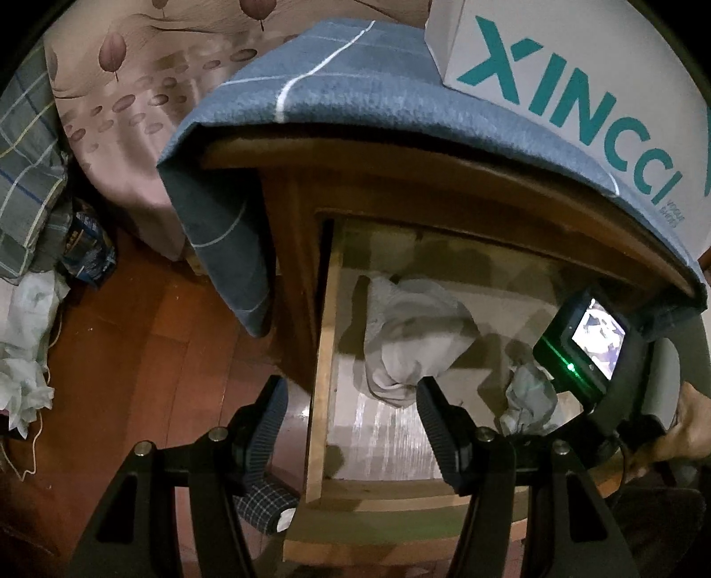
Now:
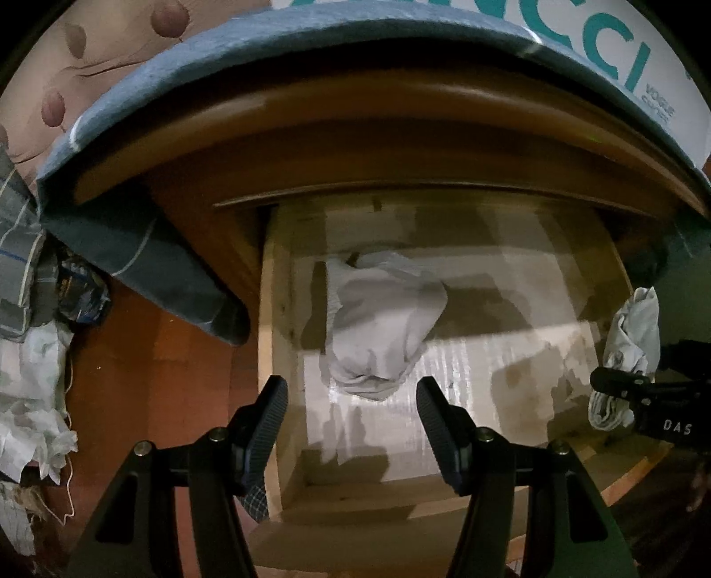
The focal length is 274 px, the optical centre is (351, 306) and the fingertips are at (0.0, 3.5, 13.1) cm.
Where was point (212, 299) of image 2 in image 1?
[259, 289]
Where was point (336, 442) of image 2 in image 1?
[363, 440]
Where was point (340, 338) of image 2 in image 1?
[389, 348]
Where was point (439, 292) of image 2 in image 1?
[474, 324]
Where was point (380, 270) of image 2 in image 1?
[428, 297]
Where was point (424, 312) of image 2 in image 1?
[463, 339]
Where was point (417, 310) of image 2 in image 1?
[459, 336]
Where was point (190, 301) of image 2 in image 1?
[243, 287]
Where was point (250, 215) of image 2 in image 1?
[321, 222]
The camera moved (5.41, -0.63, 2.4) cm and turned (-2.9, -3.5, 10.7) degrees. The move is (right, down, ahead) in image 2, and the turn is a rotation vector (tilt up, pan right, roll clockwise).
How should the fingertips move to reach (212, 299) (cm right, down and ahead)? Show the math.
Same point in image 1: (259, 289)
Lens distortion: too large to triangulate
Depth by eye ≈ 22.9 cm
Right of the camera ≈ -12.9 cm
Down from the camera ≈ -0.7 cm
From the fingertips = (right, down, depth) - fingertips = (-12.9, -0.7, 22.9) - (0.0, 3.5, 13.1) = (-12.9, -4.2, 9.8) cm
If I closed now, would that point be between the fingertips? no
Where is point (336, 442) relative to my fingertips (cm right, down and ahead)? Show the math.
Same point in image 1: (363, 440)
Lens distortion: small
With the camera's turn undone = (363, 440) rotated by (2.9, 3.5, -10.7) degrees = (402, 418)
Parallax in x = 402 - 336 = 66 px
Pixels from centre = 402 - 351 = 51 px
Depth = (focal length · move right - pixels from centre · move ahead) / parallax = (274 · 5.41 - 51 · 2.4) / 66 = (1482.34 - 122.4) / 66 = 1359.94 / 66 = 20.6 cm
Right of the camera ≈ -1.3 cm
Down from the camera ≈ 11.2 cm
From the fingertips = (right, down, depth) - fingertips = (-1.3, 11.2, 20.6) - (0.0, 3.5, 13.1) = (-1.3, 7.7, 7.5) cm
If I closed now, would that point be between the fingertips? no
